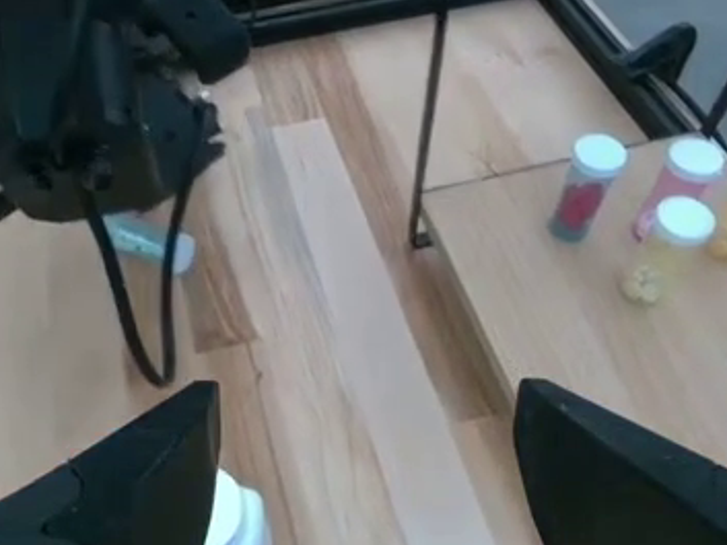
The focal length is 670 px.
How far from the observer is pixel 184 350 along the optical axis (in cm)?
40.4

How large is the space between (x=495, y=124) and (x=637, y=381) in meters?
0.251

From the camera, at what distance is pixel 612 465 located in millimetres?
77

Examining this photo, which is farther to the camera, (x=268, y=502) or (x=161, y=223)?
(x=161, y=223)

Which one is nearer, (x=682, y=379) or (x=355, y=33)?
(x=682, y=379)

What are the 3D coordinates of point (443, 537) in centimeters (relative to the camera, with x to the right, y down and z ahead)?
(4.1, 13.7, 34.3)

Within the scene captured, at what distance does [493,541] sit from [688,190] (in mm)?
207

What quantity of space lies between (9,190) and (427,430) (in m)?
0.247

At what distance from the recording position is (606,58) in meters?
0.555

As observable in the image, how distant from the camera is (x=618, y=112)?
539 mm

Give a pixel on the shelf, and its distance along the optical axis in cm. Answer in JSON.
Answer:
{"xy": [631, 342], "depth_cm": 36.2}

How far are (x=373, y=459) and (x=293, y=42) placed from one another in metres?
0.383

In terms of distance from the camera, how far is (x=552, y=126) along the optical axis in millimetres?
529

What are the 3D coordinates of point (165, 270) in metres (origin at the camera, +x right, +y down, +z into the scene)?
(-0.127, -0.001, 0.420)

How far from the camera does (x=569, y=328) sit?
36.6 cm

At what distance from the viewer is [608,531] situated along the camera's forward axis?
3.10 inches

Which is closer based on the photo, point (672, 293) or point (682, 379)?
point (682, 379)

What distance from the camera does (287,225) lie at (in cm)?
46.5
